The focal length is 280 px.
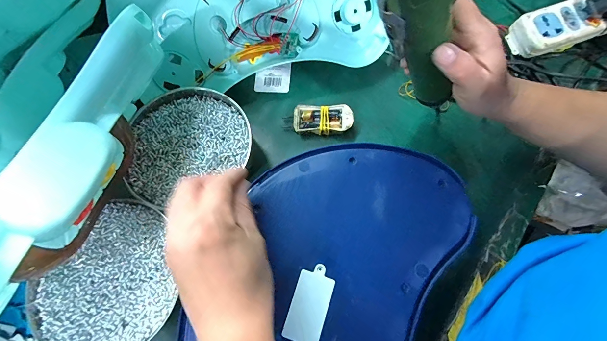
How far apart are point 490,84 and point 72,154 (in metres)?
0.348

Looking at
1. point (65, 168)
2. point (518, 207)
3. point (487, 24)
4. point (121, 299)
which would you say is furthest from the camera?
point (518, 207)

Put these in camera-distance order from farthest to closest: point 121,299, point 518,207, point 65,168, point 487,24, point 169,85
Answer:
point 169,85 > point 518,207 > point 121,299 > point 487,24 > point 65,168

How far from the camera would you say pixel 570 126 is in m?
0.271

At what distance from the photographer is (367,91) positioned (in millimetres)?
399

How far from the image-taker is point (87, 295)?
0.271 meters

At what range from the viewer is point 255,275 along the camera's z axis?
191 millimetres

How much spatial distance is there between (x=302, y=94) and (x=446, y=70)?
0.206m

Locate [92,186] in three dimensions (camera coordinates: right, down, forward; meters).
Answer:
(-0.169, 0.013, 0.226)

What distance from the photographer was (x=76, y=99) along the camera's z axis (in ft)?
0.717

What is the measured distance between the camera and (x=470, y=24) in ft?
0.785

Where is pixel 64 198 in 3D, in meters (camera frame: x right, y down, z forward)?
(-0.178, 0.021, 0.210)

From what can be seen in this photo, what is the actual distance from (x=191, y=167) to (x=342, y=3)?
0.278m

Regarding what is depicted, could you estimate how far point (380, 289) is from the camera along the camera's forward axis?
0.259 meters

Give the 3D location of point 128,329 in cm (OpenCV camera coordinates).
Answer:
(-16.7, 15.1, 26.8)

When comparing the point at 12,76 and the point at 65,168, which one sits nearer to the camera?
the point at 65,168

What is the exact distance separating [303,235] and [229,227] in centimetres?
10.4

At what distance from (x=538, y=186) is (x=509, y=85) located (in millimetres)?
152

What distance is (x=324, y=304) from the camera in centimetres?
25.7

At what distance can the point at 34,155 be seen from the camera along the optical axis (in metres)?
0.198

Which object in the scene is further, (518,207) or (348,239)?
(518,207)

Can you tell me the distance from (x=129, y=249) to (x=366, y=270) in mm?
235
